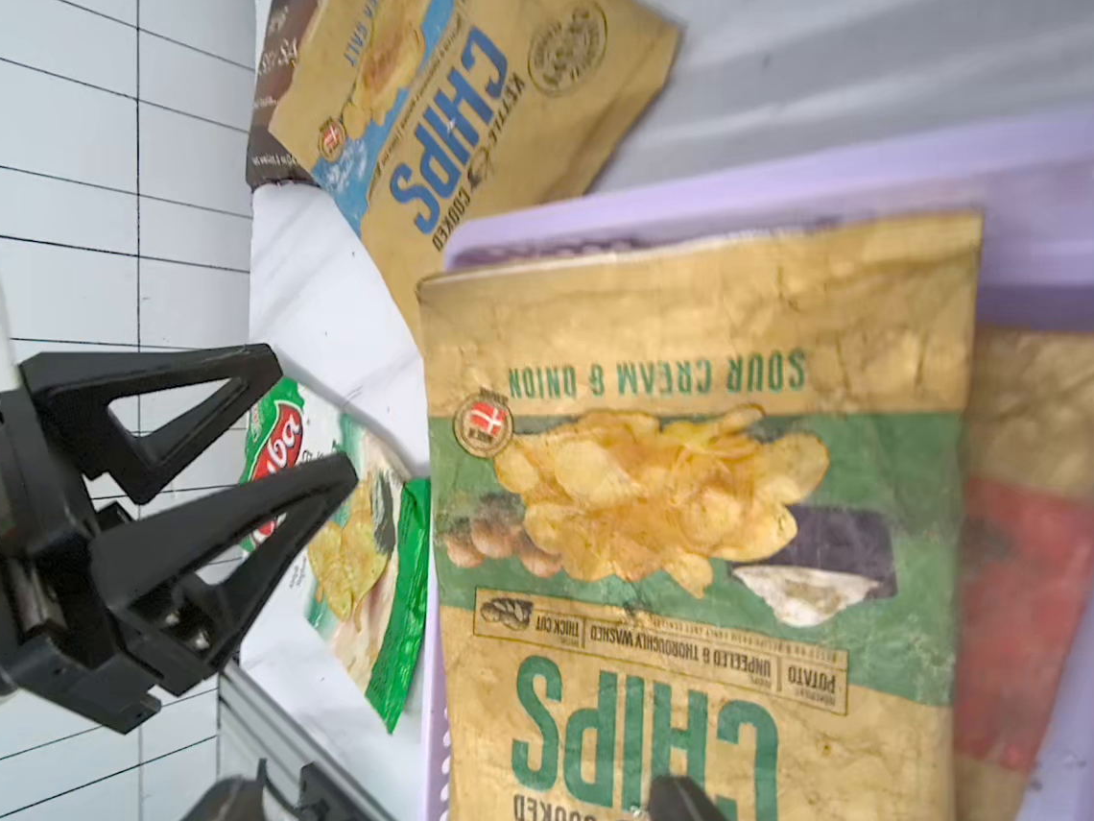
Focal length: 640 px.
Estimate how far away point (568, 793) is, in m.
0.268
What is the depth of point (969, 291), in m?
0.175
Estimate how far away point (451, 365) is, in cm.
28.2
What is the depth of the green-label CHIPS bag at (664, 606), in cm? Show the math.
Real size ≈ 18.6 cm
Endpoints: (441, 599), (954, 616)
Apparent size = √((954 − 441)² + (616 − 599)²) = 513 px
Distance = focal length × real size ÷ apparent size = 640 × 18.6 ÷ 513 = 23.2 cm
